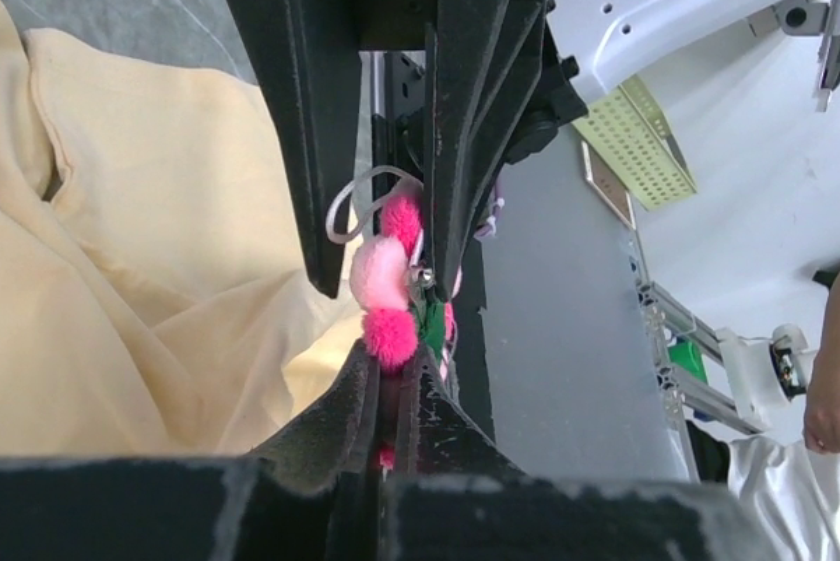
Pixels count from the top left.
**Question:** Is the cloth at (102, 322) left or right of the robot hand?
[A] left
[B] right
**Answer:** A

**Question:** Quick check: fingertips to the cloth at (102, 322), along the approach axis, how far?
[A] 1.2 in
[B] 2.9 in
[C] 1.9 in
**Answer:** C

